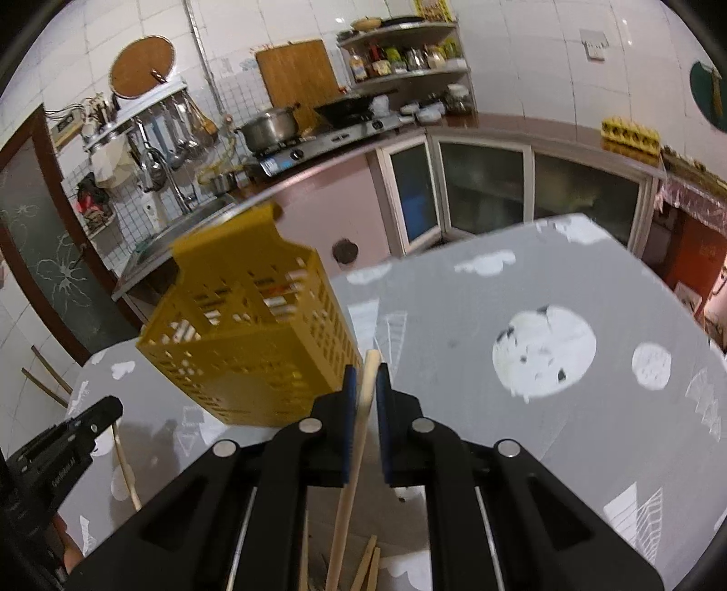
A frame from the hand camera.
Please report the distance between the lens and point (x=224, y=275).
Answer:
~0.210 metres
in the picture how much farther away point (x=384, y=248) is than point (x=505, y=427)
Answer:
~1.266 metres
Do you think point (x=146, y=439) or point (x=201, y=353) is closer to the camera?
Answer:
Point (x=201, y=353)
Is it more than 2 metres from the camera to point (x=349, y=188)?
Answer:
Nope
